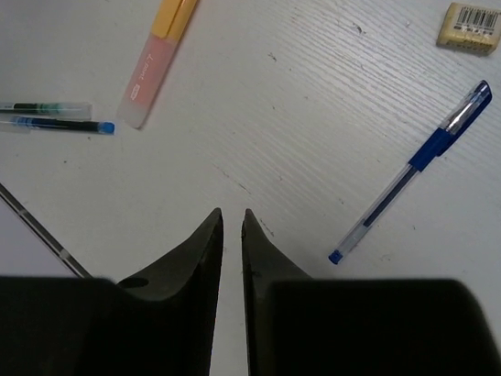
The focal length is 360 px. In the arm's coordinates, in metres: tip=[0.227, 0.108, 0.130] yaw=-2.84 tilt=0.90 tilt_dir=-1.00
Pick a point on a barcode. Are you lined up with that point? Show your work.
Barcode: pixel (472, 17)
Where the gripper would land if lowered straight down: (290, 196)
Error right in the picture ~ 0.112 m
Error up in the picture ~ 0.111 m
Picture right, in the arm's axes = (cos(yaw), sin(yaw)) = (cos(-2.84), sin(-2.84)) = (-0.955, -0.297)
Picture up, in the arm's axes = (-sin(yaw), cos(yaw)) = (0.297, -0.955)
Move = error right * picture right + error up * picture up = 0.112 * (-0.955, -0.297) + 0.111 * (0.297, -0.955) = (-0.074, -0.139) m
Target = tip + move = (0.227, 0.108) + (-0.074, -0.139) = (0.153, -0.031) m
Length of the move = sqrt((-0.074)**2 + (-0.139)**2) = 0.157 m
Lined up (within 0.02 m)? 0.157 >= 0.02, so no
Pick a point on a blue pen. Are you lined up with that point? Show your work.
Blue pen: pixel (478, 98)
Where the gripper would land if lowered straight down: (290, 196)
Error right in the picture ~ 0.118 m
Error up in the picture ~ 0.064 m
Picture right, in the arm's axes = (cos(yaw), sin(yaw)) = (cos(-2.84), sin(-2.84)) = (-0.955, -0.297)
Picture up, in the arm's axes = (-sin(yaw), cos(yaw)) = (0.297, -0.955)
Move = error right * picture right + error up * picture up = 0.118 * (-0.955, -0.297) + 0.064 * (0.297, -0.955) = (-0.094, -0.096) m
Target = tip + move = (0.227, 0.108) + (-0.094, -0.096) = (0.133, 0.012) m
Length of the move = sqrt((-0.094)**2 + (-0.096)**2) = 0.134 m
Lined up (within 0.02 m)? 0.134 >= 0.02, so no
